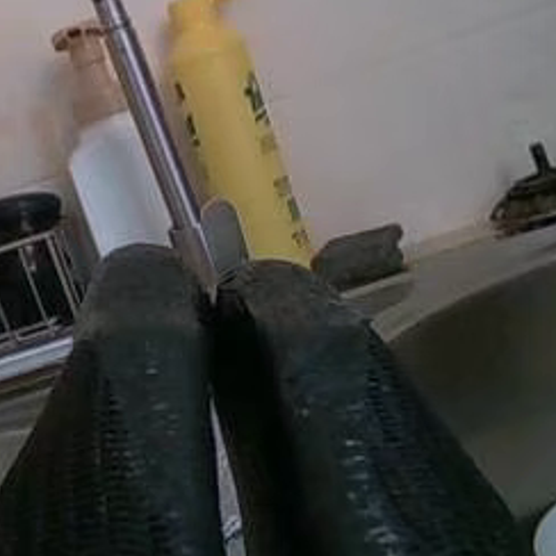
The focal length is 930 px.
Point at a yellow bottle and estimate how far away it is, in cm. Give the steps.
Position in the image: (219, 92)
Opposite edges: (188, 132), (268, 113)
Span in pixels = √((268 - 188)² + (132 - 113)²) = 82 px
Real span ≈ 4.8 cm
Depth = focal length × real span / span in pixels = 930 × 4.8 / 82 = 54.4 cm
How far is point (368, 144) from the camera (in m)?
0.56
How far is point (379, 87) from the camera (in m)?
0.56
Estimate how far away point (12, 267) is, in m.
0.52
